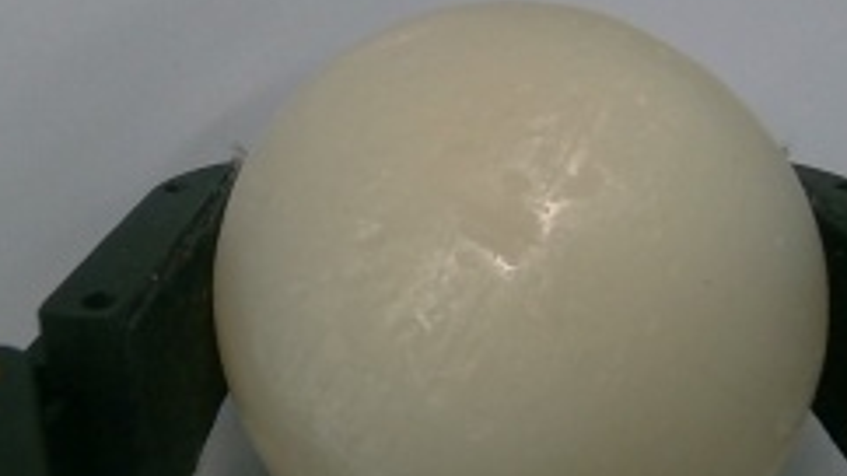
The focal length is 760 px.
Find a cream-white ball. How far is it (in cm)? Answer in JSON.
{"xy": [523, 264], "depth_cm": 6.7}
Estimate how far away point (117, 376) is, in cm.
6.5
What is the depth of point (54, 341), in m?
0.065
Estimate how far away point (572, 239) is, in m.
0.067
